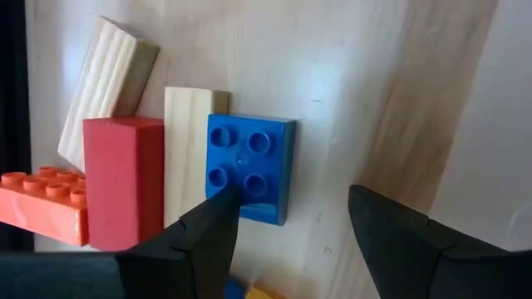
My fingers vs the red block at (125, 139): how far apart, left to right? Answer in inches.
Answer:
2.5 to the left
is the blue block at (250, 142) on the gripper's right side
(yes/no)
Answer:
No
